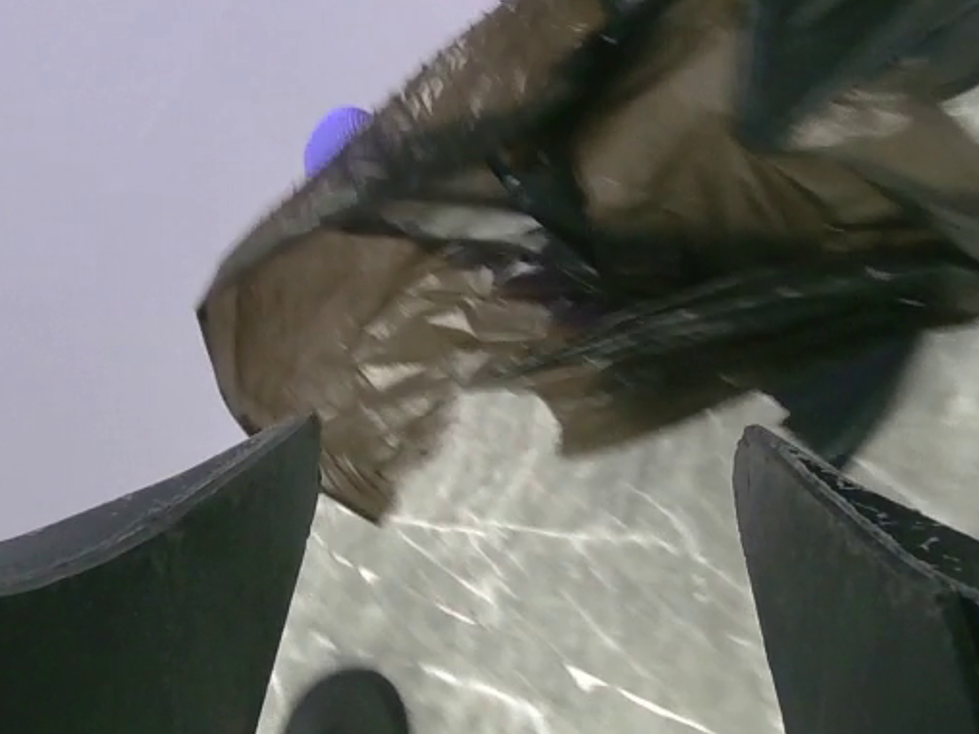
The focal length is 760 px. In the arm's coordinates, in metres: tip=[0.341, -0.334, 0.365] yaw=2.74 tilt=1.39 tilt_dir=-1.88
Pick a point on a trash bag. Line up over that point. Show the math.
Trash bag: pixel (552, 222)
Where the gripper would land: (825, 644)
Error right in the image ≈ -0.024 m
Error up in the image ≈ 0.101 m
Image right, in the arm's axes = (cos(yaw), sin(yaw)) = (cos(2.74), sin(2.74)) = (-0.920, 0.391)
Image up, in the arm's axes = (-sin(yaw), cos(yaw)) = (-0.391, -0.920)
Move = error right × image right + error up × image up = -0.024 × (-0.920, 0.391) + 0.101 × (-0.391, -0.920) = (-0.017, -0.102) m
Goal = tip + move = (0.341, -0.334) + (-0.017, -0.102) = (0.324, -0.436) m
Length of the move = √((-0.017)² + (-0.102)²) = 0.103 m
Lined up already (within 0.02 m)? 0.103 ≥ 0.02, so no
